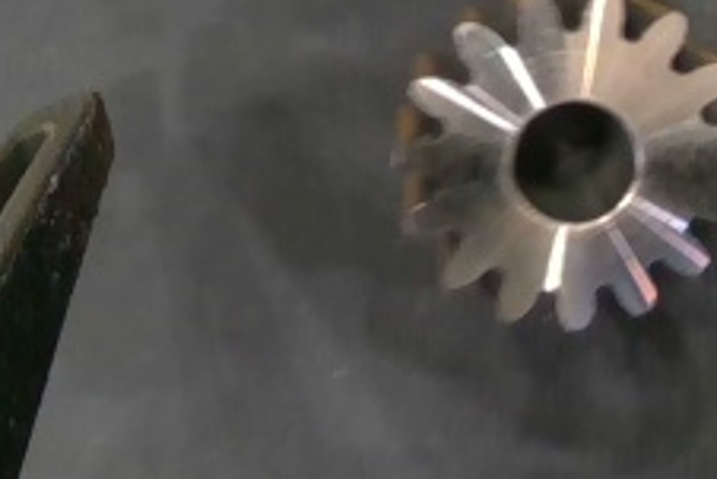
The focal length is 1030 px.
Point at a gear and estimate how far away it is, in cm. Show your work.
Pixel: (572, 166)
Edges: (572, 31), (585, 326)
Size in pixels = sqrt((585 - 572)^2 + (326 - 31)^2) = 295 px
Actual size: about 4.1 cm
Depth = focal length * actual size / size in pixels = 1030 * 4.1 / 295 = 14.3 cm
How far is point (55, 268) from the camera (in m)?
0.11
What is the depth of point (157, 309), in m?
0.15
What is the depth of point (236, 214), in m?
0.15
